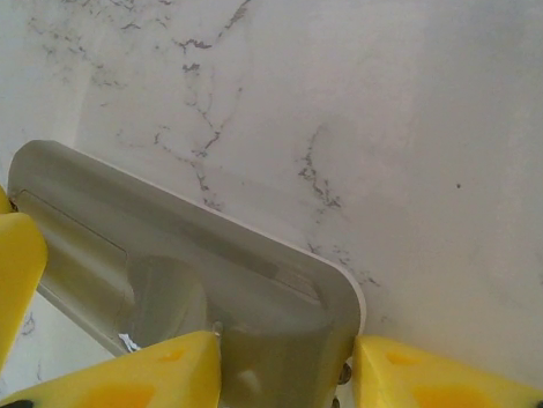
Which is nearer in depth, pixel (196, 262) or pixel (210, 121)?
pixel (196, 262)
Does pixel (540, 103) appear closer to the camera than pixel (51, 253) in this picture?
yes
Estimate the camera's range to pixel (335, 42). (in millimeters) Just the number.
101
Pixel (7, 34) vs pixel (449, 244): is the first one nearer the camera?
no
